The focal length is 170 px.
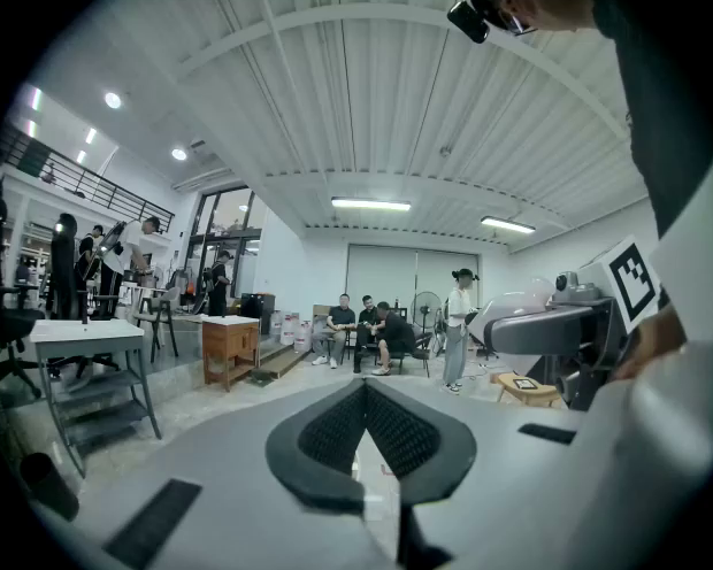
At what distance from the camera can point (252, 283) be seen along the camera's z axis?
14.645ft

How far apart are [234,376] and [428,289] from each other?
408.8cm

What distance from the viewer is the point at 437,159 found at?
1754 mm

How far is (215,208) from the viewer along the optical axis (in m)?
5.05

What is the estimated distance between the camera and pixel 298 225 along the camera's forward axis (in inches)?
148.87

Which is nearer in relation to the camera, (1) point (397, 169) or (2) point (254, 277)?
(1) point (397, 169)

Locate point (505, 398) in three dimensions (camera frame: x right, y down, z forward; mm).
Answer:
(1697, 1293, 1377)

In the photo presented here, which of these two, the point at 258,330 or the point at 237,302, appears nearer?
the point at 258,330

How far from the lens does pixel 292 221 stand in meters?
3.45

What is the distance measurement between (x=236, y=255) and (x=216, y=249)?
40.40 inches

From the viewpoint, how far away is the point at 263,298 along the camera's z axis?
3335mm

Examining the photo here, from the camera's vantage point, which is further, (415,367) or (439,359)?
(439,359)

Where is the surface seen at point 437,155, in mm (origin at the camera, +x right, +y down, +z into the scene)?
(971, -1574, 1698)

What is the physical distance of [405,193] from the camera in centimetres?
250.7

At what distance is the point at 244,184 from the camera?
4.96 meters

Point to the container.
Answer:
(507,312)

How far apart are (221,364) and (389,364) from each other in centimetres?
228.2

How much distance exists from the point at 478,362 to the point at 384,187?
357.5 cm
